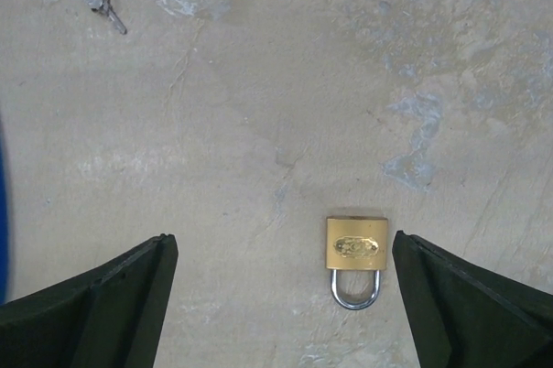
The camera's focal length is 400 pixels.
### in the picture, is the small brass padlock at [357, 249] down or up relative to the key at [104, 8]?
down

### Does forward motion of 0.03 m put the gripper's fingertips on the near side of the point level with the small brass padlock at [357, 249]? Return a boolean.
true

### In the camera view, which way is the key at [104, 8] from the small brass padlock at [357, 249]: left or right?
left

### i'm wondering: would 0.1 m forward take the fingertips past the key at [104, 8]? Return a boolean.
false

